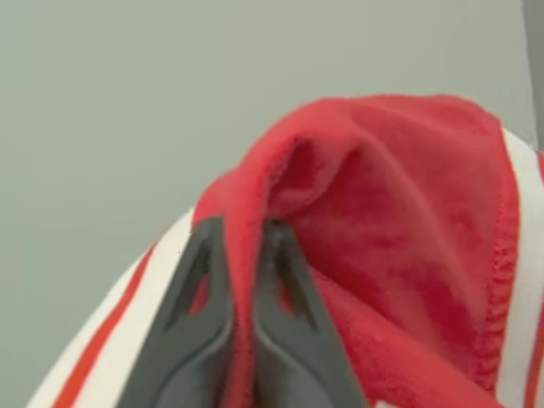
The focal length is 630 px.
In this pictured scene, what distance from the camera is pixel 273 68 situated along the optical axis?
0.502m

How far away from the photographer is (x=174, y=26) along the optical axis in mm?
488

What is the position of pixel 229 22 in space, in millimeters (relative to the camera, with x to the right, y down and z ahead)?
(-33, -143, 487)

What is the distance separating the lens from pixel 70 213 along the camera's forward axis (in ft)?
1.817

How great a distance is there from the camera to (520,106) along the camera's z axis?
51.5cm

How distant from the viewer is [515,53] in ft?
1.633

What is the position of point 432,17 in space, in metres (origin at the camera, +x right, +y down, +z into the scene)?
(0.122, -0.143, 0.487)

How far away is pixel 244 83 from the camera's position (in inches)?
19.97

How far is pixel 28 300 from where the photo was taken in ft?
1.942

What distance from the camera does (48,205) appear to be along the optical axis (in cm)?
55.2

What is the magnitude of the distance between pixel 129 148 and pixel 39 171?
8.6 centimetres

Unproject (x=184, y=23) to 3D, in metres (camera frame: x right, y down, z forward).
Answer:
(-0.068, -0.142, 0.487)

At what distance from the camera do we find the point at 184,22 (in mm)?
487
